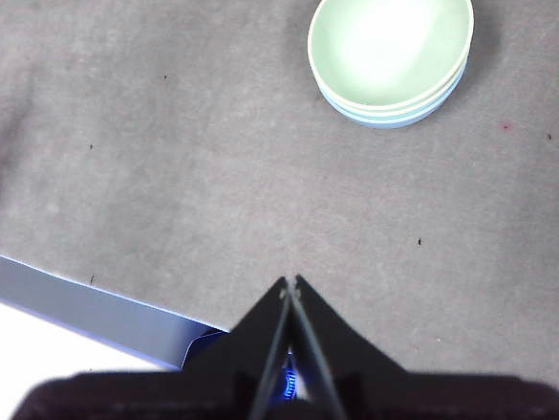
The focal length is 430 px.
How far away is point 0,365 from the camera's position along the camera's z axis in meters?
0.516

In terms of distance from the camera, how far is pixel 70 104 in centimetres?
54.5

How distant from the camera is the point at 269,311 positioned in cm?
10.5

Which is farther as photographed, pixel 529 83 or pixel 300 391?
pixel 529 83

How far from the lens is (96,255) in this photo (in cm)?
48.5

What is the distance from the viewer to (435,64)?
0.392 meters

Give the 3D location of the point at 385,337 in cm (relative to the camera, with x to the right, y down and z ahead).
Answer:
(9.5, 11.3, 38.4)

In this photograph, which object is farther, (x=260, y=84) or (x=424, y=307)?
(x=260, y=84)

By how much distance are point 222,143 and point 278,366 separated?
15.36 inches

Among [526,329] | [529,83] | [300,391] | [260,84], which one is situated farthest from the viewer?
[260,84]

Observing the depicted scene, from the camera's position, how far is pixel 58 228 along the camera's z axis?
1.664 ft

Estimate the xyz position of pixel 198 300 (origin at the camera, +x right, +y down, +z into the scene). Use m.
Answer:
(-0.082, 0.092, 0.442)

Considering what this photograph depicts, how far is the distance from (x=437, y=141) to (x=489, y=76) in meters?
0.081

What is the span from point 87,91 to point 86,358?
1.039ft

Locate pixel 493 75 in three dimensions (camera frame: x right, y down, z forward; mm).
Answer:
(206, -130, 409)

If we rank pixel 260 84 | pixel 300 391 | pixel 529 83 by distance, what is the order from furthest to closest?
pixel 260 84 > pixel 529 83 > pixel 300 391

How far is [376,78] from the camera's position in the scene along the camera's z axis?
43.0cm

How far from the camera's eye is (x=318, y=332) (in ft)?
0.310

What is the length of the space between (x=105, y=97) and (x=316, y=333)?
51.6 centimetres

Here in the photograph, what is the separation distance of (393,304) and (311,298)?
29.8cm

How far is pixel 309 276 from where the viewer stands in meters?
0.416

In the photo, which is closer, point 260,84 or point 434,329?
point 434,329

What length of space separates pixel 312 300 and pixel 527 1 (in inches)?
17.54
